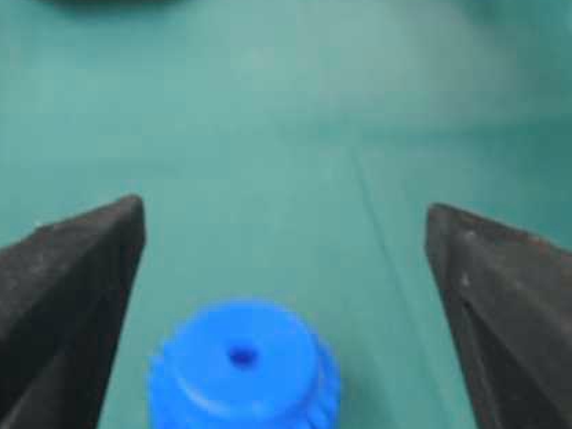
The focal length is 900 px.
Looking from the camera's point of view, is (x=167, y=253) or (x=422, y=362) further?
(x=167, y=253)

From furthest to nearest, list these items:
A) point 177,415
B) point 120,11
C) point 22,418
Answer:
point 120,11
point 177,415
point 22,418

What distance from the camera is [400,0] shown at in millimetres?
679

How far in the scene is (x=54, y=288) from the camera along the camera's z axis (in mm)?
113

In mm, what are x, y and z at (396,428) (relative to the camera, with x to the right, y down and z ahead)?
(47, 92, 387)

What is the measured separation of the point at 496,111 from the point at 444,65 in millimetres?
60

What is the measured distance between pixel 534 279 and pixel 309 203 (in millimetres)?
386

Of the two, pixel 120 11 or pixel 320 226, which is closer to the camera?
pixel 320 226

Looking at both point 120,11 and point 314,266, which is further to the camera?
point 120,11

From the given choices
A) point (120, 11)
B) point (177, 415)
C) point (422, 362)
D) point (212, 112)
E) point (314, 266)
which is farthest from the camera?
point (120, 11)

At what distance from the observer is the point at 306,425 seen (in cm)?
35.4

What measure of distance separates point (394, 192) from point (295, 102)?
10.5 cm

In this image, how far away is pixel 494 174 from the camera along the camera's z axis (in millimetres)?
522

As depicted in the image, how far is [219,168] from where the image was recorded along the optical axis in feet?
1.711

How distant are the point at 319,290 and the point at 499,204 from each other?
123mm

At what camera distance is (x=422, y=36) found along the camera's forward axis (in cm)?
63.8

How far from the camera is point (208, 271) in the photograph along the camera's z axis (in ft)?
1.503

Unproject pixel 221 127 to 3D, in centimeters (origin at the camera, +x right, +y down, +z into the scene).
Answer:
(-4.0, -5.4, 55.3)

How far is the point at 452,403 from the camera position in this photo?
0.397 metres

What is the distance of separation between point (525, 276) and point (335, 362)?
304 millimetres

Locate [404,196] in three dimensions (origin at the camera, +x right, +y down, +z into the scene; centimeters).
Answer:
(6.7, -1.0, 50.5)

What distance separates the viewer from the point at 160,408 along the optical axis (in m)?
0.360

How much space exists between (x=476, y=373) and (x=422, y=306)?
30.2 centimetres
